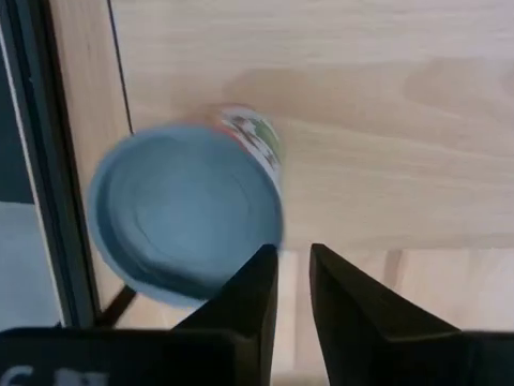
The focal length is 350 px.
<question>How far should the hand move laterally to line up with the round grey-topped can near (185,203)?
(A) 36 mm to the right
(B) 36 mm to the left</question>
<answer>B</answer>
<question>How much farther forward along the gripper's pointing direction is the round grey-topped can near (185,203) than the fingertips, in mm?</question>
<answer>17 mm</answer>
